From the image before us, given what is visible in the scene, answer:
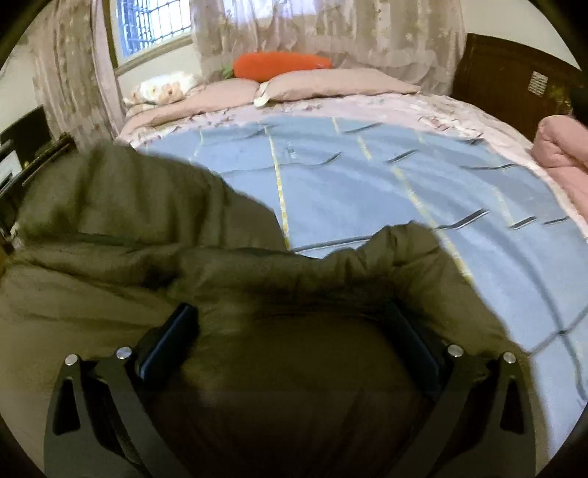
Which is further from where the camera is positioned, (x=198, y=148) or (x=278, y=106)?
(x=278, y=106)

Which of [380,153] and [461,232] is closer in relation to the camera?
[461,232]

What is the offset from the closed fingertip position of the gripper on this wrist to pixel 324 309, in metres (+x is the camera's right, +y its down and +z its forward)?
(0.019, 0.006, 0.004)

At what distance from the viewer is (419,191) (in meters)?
0.24

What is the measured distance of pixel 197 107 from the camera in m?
0.75

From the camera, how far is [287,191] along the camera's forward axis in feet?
0.89

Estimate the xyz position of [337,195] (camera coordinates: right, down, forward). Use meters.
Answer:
(0.053, -0.051, 0.255)

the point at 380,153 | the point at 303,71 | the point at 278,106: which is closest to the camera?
the point at 380,153

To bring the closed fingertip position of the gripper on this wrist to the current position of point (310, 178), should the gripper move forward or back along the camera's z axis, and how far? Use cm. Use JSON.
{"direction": "forward", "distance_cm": 15.8}

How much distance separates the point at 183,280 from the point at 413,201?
0.25m

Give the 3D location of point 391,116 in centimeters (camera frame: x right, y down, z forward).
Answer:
(27.5, -33.8, 51.1)

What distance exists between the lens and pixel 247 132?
1.442ft

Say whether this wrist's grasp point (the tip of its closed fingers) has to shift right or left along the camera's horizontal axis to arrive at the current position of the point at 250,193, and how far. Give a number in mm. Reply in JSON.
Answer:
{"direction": "left", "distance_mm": 52}

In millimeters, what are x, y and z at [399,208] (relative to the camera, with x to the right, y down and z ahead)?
(120, -34, 229)

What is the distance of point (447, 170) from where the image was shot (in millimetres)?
270

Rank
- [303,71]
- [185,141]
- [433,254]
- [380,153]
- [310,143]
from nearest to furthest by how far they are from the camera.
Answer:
1. [433,254]
2. [380,153]
3. [310,143]
4. [185,141]
5. [303,71]

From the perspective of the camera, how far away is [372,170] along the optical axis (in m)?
0.29

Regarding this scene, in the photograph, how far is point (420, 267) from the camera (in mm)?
116

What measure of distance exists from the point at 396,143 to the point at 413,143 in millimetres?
38

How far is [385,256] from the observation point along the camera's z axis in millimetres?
123

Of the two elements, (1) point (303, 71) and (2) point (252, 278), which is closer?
(2) point (252, 278)

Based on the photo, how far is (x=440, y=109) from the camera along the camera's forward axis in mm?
624

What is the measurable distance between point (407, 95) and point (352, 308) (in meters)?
1.04

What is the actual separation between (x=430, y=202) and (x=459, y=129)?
0.47 meters

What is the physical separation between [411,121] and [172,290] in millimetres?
635

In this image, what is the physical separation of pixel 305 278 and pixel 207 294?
0.196 feet

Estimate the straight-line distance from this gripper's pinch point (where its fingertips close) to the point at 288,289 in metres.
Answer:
0.008
